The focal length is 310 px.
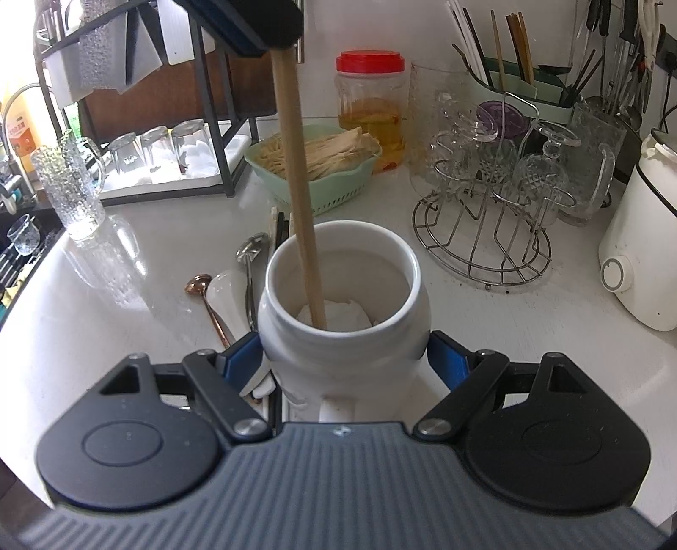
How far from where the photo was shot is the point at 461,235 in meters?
0.333

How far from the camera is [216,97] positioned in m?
0.379

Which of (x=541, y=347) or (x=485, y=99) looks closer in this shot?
(x=541, y=347)

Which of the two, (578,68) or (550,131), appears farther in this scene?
(578,68)

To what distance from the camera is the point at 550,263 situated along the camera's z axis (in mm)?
302

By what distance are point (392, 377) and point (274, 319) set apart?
0.049 metres

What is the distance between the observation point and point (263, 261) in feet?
1.007

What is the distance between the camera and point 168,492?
0.034 meters

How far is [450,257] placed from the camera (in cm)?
31.2

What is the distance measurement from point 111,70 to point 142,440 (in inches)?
17.96

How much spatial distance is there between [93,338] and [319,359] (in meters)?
0.288

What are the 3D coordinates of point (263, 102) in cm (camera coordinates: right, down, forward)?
(-11.2, -22.2, 39.0)

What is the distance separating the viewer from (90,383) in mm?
204

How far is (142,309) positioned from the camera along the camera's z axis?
26.9cm

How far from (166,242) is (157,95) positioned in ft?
0.800

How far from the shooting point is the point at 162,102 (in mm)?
382

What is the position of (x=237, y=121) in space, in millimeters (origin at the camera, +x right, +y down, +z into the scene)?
(-152, -201, 403)

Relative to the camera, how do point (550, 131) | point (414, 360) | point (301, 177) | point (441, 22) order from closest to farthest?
1. point (301, 177)
2. point (414, 360)
3. point (550, 131)
4. point (441, 22)

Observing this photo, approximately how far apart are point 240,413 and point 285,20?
0.101 meters

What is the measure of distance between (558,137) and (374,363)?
307 millimetres

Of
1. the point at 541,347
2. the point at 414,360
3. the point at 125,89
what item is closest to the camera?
the point at 414,360

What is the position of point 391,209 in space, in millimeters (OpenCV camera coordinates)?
(59, -61, 371)

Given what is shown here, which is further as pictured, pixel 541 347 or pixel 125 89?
pixel 125 89
